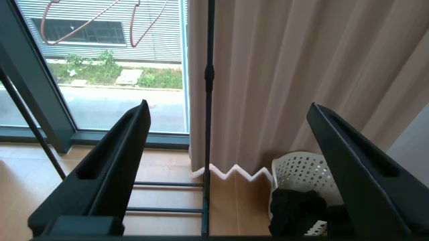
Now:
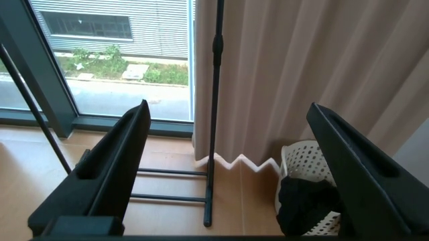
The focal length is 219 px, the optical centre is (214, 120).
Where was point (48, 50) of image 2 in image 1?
[39, 56]
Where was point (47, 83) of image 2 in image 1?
[40, 90]
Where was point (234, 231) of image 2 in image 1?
out of view
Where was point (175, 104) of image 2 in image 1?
[170, 108]
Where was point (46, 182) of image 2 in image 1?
hidden
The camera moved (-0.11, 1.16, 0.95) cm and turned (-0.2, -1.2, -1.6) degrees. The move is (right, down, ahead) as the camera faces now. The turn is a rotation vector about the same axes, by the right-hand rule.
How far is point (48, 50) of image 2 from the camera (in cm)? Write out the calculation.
Match in image 1: (39, 56)
Lens distortion: small
Corrected for the turn = (39, 56) rotated by (0.2, 1.2, 1.6) degrees = (48, 51)
Parallax in y = 51 - 50 = 1 px, too small to triangulate
Depth by eye ≈ 126.8 cm
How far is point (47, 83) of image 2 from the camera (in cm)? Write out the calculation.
Match in image 1: (40, 90)
Lens distortion: small
Corrected for the turn = (40, 90) rotated by (0.2, 1.2, 1.6) degrees = (48, 85)
Parallax in y = 85 - 83 = 2 px, too small to triangulate
Depth by eye ≈ 128.1 cm
